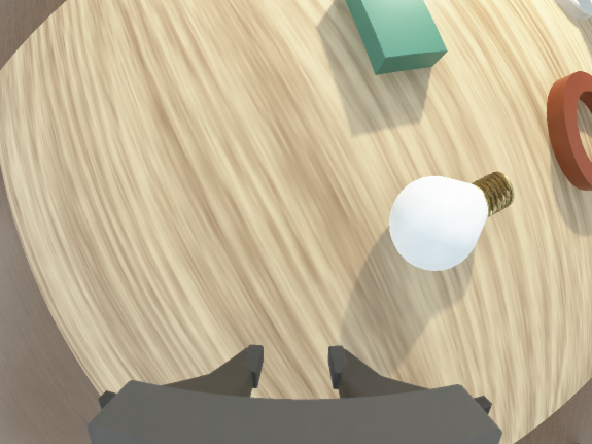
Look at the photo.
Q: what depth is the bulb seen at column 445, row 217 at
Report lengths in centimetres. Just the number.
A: 14.1
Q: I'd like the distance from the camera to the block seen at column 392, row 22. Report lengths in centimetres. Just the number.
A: 15.8
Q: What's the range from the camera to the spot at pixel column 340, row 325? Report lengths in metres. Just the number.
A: 0.206
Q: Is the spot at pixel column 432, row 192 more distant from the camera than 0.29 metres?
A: no
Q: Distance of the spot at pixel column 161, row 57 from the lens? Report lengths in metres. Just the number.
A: 0.193
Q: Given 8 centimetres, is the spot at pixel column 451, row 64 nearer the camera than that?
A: no
